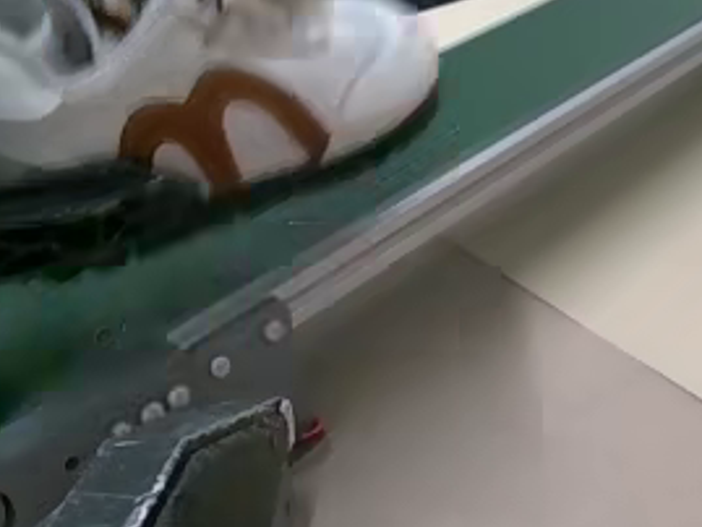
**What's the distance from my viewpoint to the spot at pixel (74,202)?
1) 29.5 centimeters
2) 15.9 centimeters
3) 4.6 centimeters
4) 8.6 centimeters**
1

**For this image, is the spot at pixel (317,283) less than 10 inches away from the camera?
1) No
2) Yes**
1

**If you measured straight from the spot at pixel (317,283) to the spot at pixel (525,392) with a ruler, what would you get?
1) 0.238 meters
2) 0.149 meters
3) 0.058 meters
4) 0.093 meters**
4

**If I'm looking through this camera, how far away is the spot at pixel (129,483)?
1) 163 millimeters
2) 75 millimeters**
2

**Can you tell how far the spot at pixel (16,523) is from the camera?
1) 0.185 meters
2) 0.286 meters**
2

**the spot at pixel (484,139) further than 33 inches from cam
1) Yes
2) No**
2

